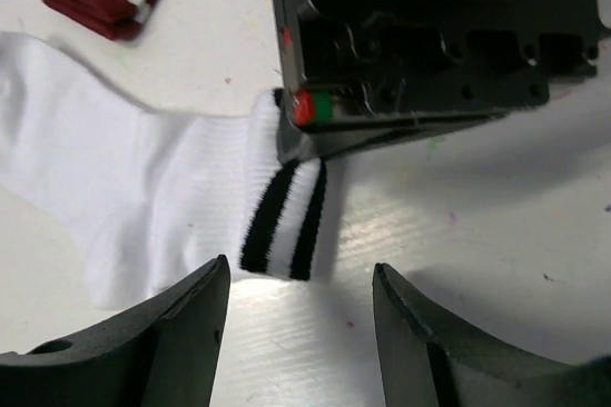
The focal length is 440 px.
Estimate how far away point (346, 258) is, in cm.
17.8
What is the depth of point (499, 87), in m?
0.09
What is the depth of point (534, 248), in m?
0.15
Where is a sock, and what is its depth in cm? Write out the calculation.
Pixel: (155, 191)
Opposite edges: (103, 308), (149, 110)
Apparent size = √((149 - 103)² + (308 - 110)²) = 203 px
Actual size ≈ 10.3 cm
Distance from the camera = focal length × actual size / apparent size = 440 × 10.3 / 203 = 22.3 cm
